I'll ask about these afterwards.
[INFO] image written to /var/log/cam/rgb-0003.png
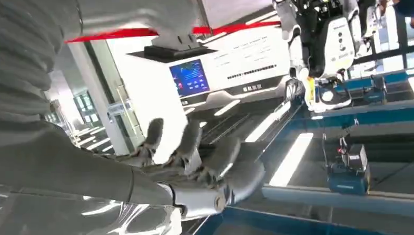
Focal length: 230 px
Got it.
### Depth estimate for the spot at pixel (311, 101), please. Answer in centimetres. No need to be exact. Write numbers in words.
One hundred eighty-five centimetres

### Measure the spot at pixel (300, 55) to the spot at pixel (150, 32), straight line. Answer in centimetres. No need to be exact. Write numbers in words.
One hundred four centimetres

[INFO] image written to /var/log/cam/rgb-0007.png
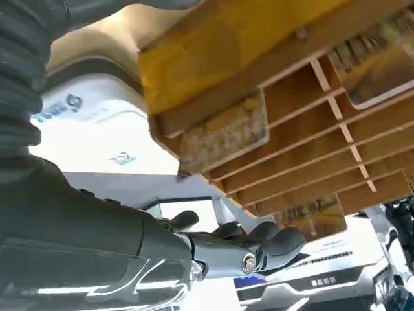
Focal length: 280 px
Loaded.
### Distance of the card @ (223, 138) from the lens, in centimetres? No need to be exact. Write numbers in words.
Fourteen centimetres

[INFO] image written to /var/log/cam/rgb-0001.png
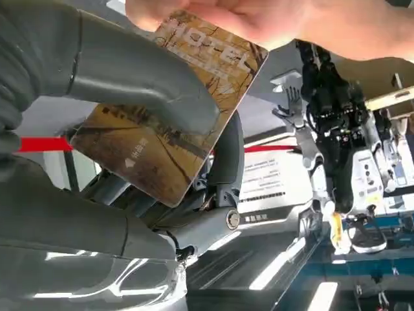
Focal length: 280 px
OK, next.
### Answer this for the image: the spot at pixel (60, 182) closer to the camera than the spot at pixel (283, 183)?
Yes

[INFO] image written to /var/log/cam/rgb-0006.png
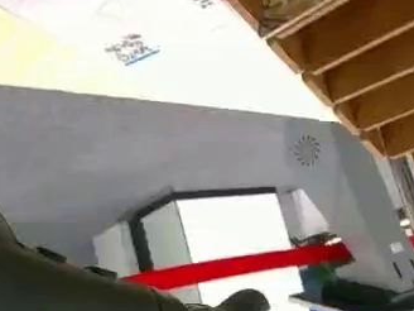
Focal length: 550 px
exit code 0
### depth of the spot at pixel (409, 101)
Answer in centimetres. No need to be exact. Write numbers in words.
Twenty-three centimetres

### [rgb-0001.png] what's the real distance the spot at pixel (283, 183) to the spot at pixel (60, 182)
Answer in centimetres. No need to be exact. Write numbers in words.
Five hundred sixty-six centimetres

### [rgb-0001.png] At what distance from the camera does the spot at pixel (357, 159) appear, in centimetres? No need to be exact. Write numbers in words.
One hundred seventy-one centimetres

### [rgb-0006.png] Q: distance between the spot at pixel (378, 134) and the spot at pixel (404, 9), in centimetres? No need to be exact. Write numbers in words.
Eight centimetres

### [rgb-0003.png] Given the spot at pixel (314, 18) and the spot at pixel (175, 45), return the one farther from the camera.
The spot at pixel (314, 18)

